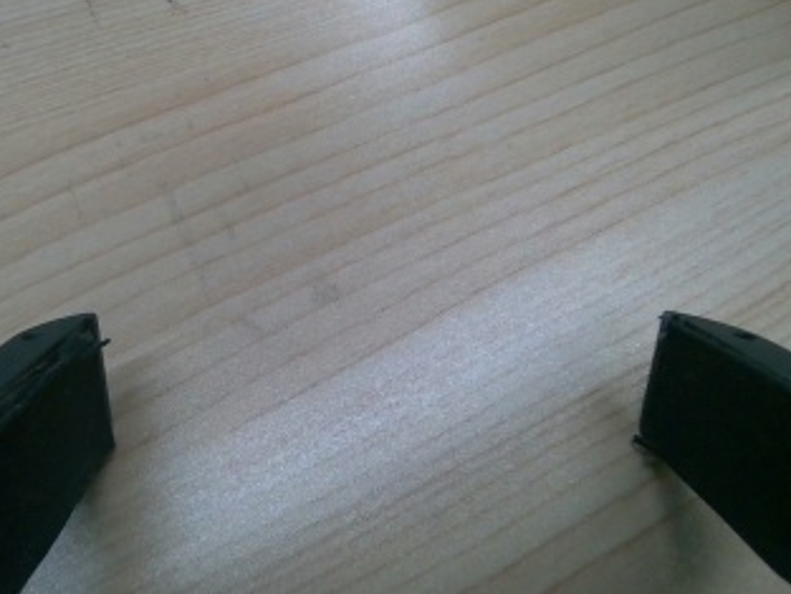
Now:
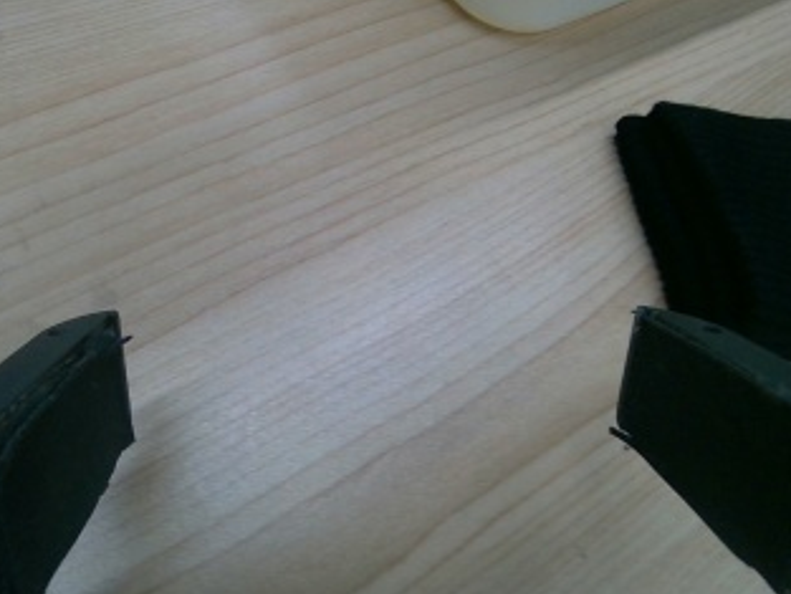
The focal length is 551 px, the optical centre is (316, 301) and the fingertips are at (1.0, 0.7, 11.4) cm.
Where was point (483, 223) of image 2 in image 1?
[777, 208]
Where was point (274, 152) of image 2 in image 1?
[500, 129]
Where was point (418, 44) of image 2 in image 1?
[652, 3]
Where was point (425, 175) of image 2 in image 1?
[687, 154]
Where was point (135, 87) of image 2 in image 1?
[333, 58]
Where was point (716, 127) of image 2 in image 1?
out of view
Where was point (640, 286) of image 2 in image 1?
out of view
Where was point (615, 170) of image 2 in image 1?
out of view
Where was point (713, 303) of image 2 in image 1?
out of view
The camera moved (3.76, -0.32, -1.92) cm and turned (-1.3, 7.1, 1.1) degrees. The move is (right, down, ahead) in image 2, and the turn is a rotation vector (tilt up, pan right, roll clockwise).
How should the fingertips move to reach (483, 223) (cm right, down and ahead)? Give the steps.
In image 1: (777, 208)
Lens distortion: small
Corrected for the turn = (777, 208) rotated by (1.3, -7.1, -1.1) degrees = (671, 196)
Disparity in x = 671 − 483 = 188 px
Pixels from centre = 671 − 316 = 355 px
Depth = (focal length × move right − pixels from centre × move ahead) / disparity = (551 × 3.76 − 355 × (-1.92)) / 188 = (2071.76 − (-681.6)) / 188 = 2753.36 / 188 = 14.6 cm
Right of the camera = (x − centre x) × depth / focal length = (483 − 316) × 14.6 / 551 = 4.4 cm
Down from the camera = (y − centre y) × depth / focal length = (223 − 301) × 14.6 / 551 = -2.1 cm
From the fingertips = (right, down, depth) − fingertips = (4.4, -2.1, 14.6) − (1.0, 0.7, 11.4) = (3.4, -2.8, 3.2) cm
Is that point where the fingertips would close? no
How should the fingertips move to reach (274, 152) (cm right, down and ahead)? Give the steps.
In image 1: (500, 129)
Lens distortion: small
Corrected for the turn = (500, 129) rotated by (1.3, -7.1, -1.1) degrees = (424, 118)
Disparity in x = 424 − 274 = 150 px
Pixels from centre = 424 − 316 = 108 px
Depth = (focal length × move right − pixels from centre × move ahead) / disparity = (551 × 3.76 − 108 × (-1.92)) / 150 = (2071.76 − (-207.36)) / 150 = 2279.12 / 150 = 15.2 cm
Right of the camera = (x − centre x) × depth / focal length = (274 − 316) × 15.2 / 551 = -1.2 cm
Down from the camera = (y − centre y) × depth / focal length = (152 − 301) × 15.2 / 551 = -4.1 cm
From the fingertips = (right, down, depth) − fingertips = (-1.2, -4.1, 15.2) − (1.0, 0.7, 11.4) = (-2.2, -4.8, 3.8) cm
Is that point where the fingertips would close? no
